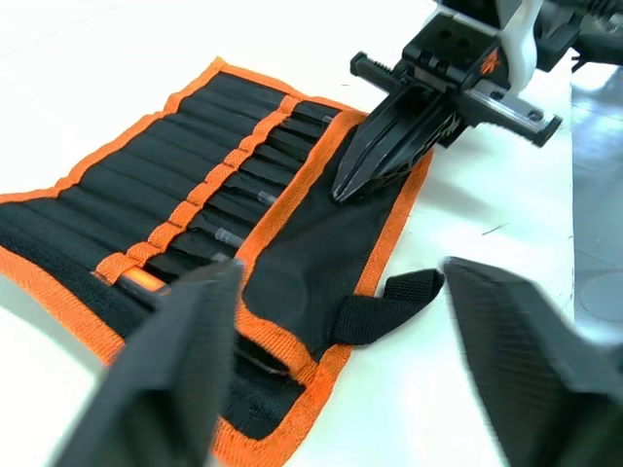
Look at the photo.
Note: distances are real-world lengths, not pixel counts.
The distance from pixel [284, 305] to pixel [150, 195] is 0.09 metres.
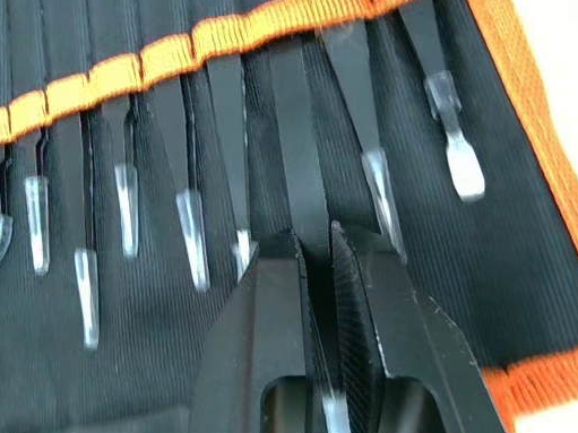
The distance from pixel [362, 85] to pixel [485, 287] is 0.05 metres.
